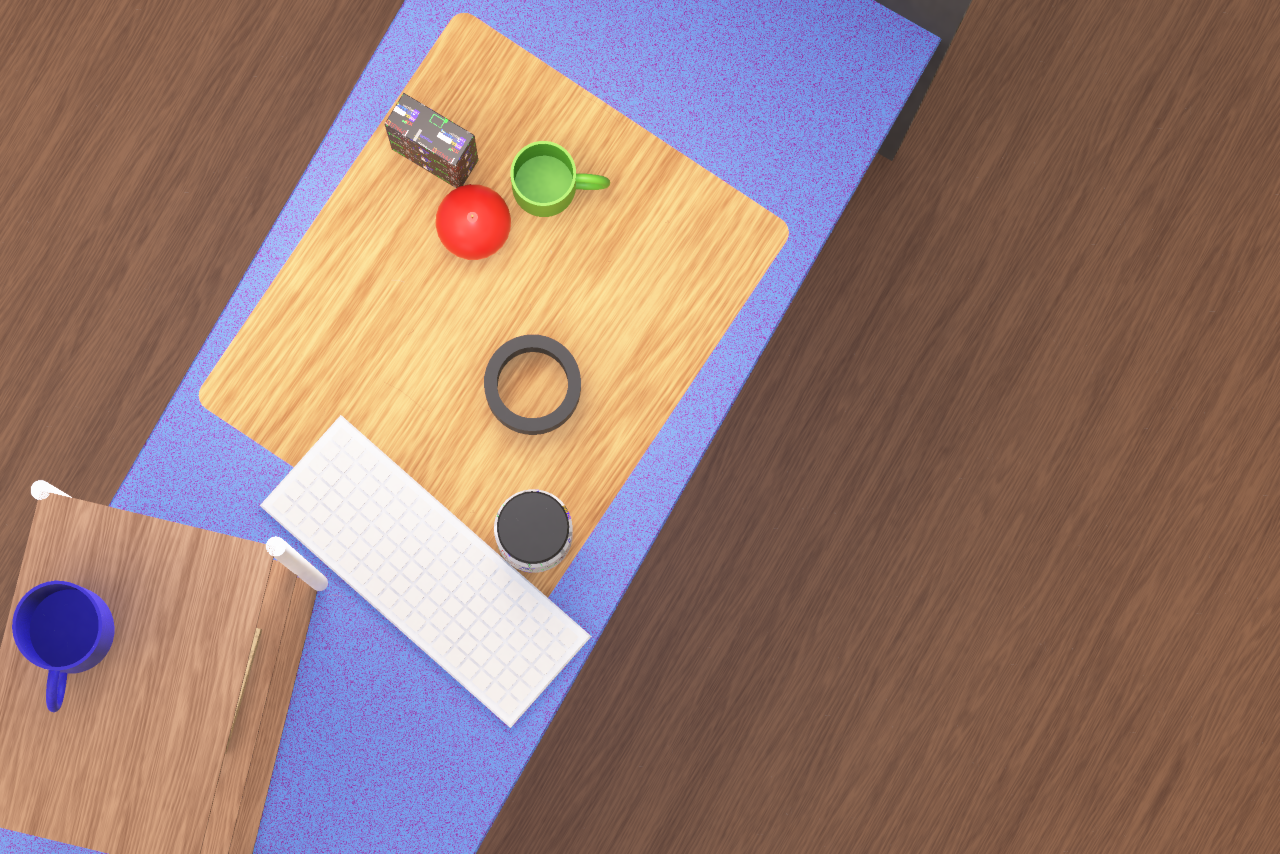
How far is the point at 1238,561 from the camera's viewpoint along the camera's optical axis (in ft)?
17.134

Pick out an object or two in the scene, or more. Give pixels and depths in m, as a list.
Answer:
- mug (548,179): 4.417 m
- box (431,141): 4.251 m

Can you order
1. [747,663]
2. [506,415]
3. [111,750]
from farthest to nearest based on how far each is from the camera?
[747,663]
[506,415]
[111,750]

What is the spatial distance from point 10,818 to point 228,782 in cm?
35.8

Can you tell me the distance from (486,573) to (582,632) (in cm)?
12.0

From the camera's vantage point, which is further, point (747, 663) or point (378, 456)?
point (747, 663)

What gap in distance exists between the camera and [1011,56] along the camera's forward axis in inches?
207.76

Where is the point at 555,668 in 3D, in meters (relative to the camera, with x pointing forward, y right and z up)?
(4.360, -0.090, -0.257)

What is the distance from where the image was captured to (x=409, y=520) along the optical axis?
4369 millimetres

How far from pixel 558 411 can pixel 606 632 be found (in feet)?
2.943

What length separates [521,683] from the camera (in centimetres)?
435.5

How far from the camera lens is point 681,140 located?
4428mm

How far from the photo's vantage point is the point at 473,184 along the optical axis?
4375 millimetres

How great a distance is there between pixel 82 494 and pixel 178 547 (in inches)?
58.66

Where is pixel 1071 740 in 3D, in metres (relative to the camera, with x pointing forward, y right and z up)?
(5.199, 0.548, -0.398)

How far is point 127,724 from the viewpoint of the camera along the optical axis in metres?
3.731

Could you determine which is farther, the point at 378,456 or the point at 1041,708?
the point at 1041,708

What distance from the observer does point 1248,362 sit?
5.246 m
